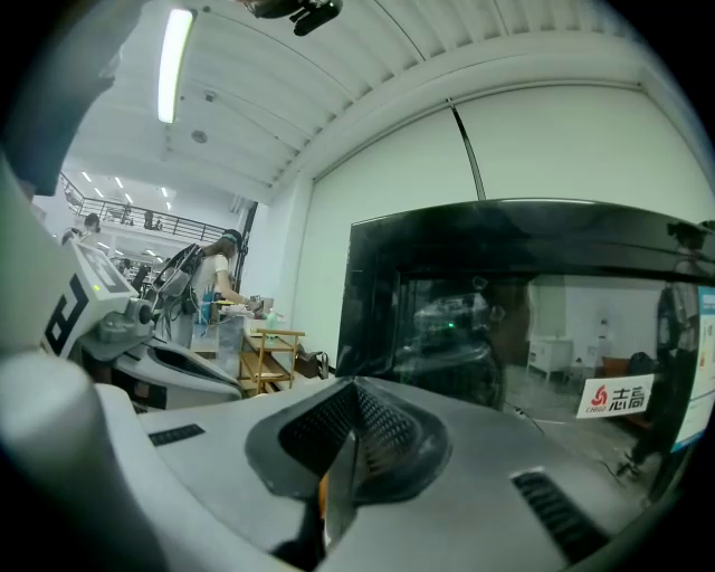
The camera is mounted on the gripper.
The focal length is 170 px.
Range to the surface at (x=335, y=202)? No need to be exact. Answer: 61 inches.
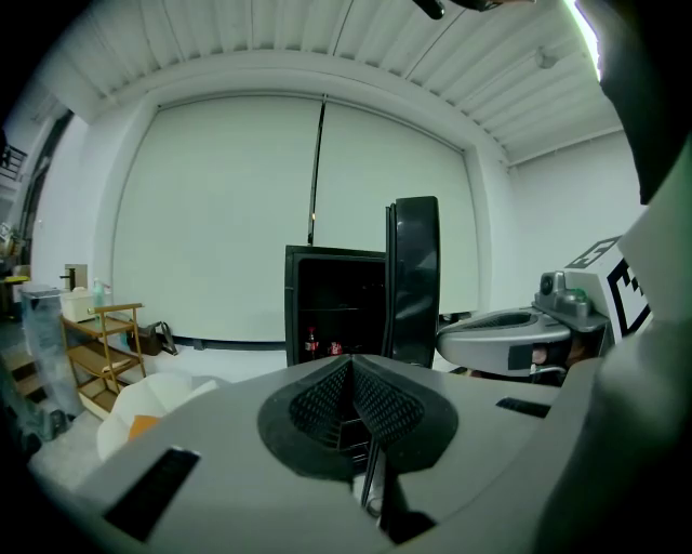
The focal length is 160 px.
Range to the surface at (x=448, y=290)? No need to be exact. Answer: 55 inches.
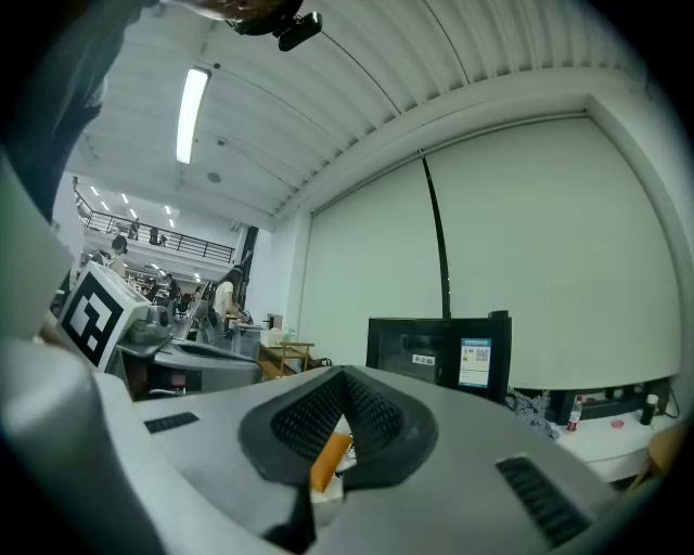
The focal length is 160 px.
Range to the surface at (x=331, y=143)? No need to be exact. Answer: 62 inches.
